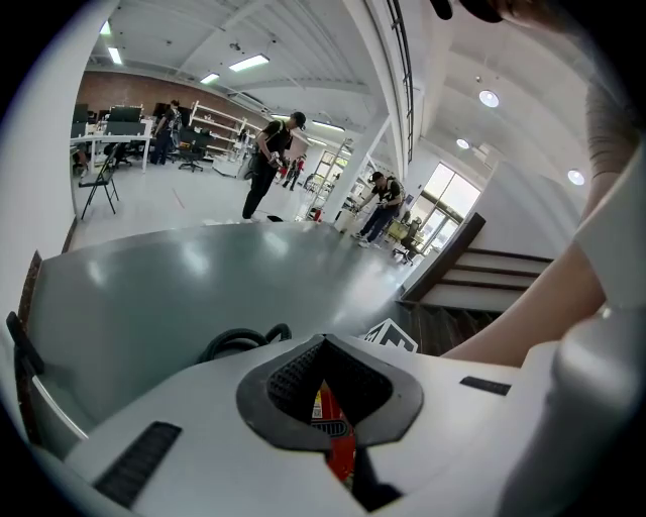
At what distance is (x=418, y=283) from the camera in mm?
1543

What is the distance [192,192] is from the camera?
2102 mm

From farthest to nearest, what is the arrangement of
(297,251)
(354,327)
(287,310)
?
(297,251) > (354,327) > (287,310)

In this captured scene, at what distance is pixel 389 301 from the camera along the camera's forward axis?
156.4 cm

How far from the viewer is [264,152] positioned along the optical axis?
1622mm

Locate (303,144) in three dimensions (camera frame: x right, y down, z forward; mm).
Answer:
(-884, -5282, 6034)

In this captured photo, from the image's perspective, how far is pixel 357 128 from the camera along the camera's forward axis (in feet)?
11.447

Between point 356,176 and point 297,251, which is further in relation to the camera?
point 356,176

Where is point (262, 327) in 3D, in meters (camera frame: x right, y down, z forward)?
(-0.305, 0.351, 0.715)

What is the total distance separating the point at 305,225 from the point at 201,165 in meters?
4.814

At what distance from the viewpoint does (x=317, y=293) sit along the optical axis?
114.6cm

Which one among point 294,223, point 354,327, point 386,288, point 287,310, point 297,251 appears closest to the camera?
point 287,310

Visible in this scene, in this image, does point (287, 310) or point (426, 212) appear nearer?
point (287, 310)

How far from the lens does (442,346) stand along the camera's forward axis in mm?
1001

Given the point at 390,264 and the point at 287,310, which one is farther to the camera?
the point at 390,264

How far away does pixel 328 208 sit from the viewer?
305.7 centimetres

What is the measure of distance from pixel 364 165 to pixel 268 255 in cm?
267.2

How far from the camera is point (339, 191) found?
2.868m

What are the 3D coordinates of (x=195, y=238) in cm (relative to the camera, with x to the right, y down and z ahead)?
(-95.9, -15.5, 95.1)

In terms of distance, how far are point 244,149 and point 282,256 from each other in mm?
5632

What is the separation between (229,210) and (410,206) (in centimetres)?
689.6

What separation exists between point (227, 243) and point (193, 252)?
0.290 meters

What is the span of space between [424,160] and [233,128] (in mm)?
8072
